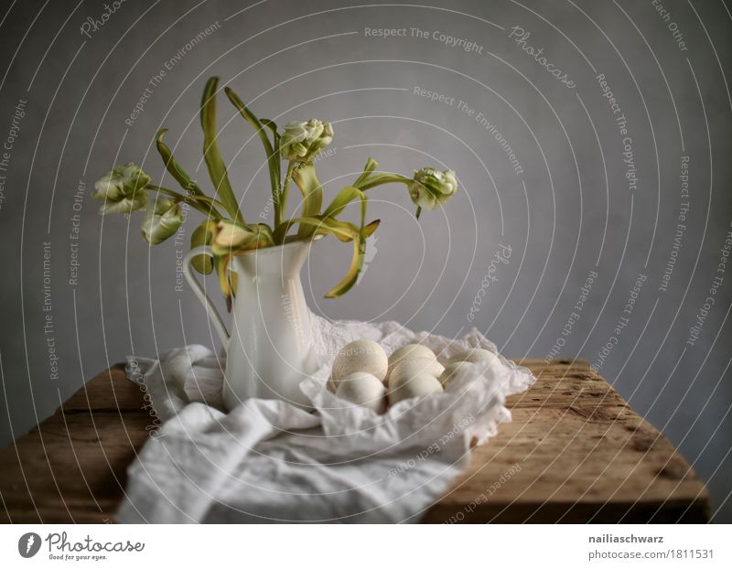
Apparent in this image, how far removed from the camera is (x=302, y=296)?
0.62m

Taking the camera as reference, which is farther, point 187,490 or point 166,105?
point 166,105

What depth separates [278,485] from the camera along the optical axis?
1.70 ft

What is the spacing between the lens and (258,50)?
1169 mm

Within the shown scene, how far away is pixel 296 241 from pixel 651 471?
1.17 ft

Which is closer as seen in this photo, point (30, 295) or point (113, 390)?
point (113, 390)

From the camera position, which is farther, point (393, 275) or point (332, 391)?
point (393, 275)

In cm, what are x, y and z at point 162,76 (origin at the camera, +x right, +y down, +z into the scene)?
(-37, -38, 118)

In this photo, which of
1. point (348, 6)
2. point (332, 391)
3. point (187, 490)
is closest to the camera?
point (187, 490)

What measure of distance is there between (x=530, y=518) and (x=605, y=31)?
3.18 feet

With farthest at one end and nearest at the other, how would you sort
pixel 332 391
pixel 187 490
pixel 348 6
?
pixel 348 6 > pixel 332 391 > pixel 187 490

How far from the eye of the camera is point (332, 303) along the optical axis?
1291 millimetres

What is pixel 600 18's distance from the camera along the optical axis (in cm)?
116

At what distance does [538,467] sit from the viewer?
0.54 meters

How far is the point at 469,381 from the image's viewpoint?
0.57 m

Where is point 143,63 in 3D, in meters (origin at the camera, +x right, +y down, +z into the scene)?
(-0.40, -0.39, 1.16)

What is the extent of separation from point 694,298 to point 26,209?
4.15ft

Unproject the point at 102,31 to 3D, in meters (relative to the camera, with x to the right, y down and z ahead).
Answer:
(-0.47, -0.45, 1.16)

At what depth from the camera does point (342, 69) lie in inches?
47.1

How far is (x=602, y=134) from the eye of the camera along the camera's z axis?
1229 millimetres

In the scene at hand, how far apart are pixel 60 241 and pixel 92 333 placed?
0.19m

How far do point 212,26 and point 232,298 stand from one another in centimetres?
70

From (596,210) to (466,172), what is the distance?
0.26 metres
